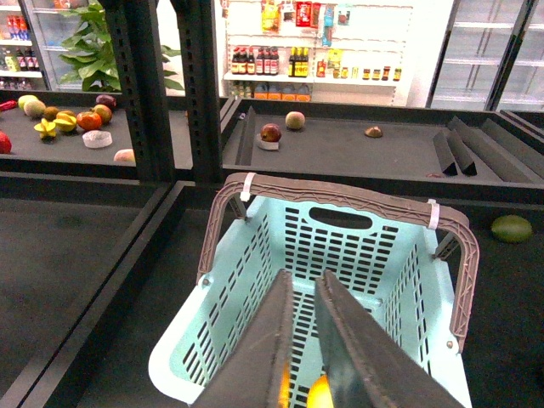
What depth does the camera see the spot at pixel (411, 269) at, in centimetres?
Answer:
50.4 centimetres
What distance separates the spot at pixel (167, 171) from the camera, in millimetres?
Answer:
884 millimetres
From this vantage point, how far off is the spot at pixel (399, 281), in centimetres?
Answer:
55.3 centimetres
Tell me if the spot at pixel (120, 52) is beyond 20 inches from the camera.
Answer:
Yep
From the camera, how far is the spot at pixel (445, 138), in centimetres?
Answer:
129.8 centimetres
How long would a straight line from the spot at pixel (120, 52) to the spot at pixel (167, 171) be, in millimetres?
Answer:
293 millimetres
